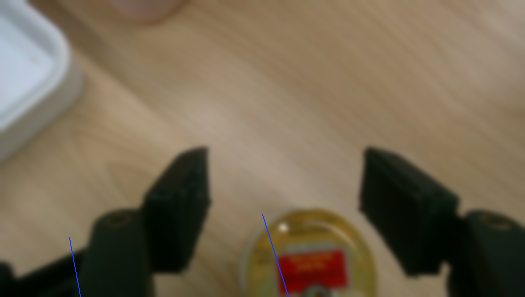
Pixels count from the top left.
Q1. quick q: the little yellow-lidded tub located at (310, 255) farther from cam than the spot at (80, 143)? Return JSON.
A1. {"answer": false}

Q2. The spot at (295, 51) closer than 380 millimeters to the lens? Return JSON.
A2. {"answer": true}

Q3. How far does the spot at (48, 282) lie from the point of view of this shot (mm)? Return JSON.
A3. {"answer_mm": 60}

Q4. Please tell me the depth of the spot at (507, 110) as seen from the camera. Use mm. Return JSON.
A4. {"answer_mm": 207}

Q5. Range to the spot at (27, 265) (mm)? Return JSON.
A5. {"answer_mm": 139}

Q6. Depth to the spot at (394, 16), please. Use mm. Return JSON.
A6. {"answer_mm": 213}

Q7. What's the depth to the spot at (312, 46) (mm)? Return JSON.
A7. {"answer_mm": 195}

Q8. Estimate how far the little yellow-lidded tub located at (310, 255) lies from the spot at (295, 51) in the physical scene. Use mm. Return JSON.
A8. {"answer_mm": 136}

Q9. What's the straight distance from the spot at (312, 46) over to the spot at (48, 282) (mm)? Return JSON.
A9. {"answer_mm": 190}

